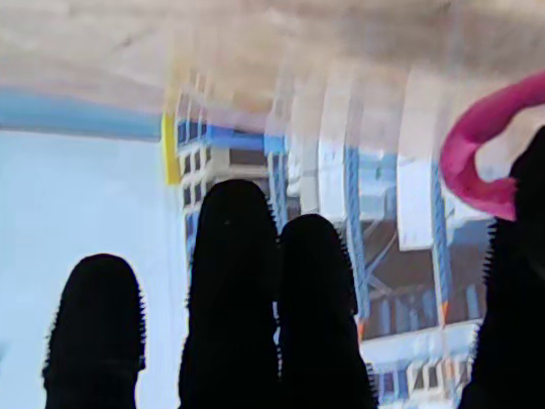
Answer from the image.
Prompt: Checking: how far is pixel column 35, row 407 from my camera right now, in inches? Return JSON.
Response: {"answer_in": 17.5}

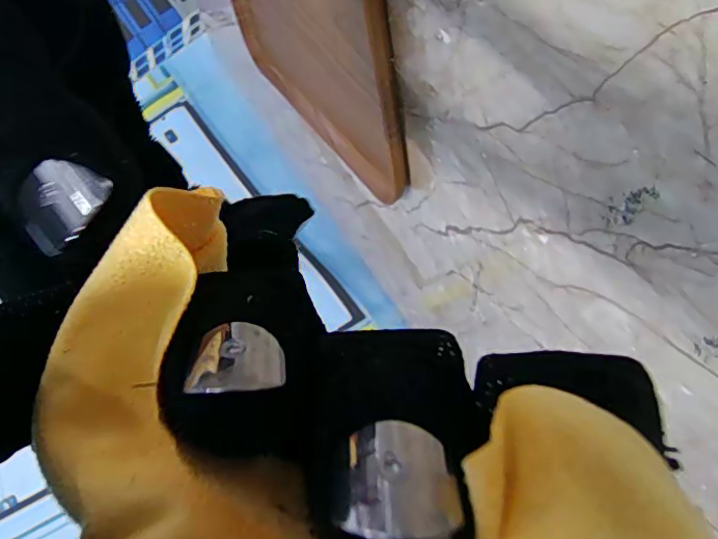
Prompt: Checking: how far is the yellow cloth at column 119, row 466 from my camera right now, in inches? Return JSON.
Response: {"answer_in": 2.5}

